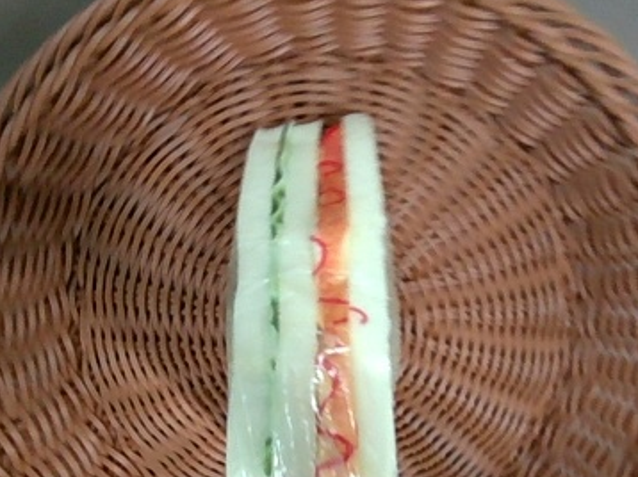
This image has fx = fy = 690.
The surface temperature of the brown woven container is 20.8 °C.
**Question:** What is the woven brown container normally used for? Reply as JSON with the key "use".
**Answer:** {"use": "holding or carrying things"}

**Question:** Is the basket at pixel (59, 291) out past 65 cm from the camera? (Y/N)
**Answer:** N

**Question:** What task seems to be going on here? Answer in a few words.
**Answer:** Picking or placing a sandwich in a basket

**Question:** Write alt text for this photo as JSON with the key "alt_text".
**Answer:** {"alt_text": "A layered sandwich in clear wrap lying in a round brown wicker basket, seen from above"}

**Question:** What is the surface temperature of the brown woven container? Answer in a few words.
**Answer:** 20.8 °C

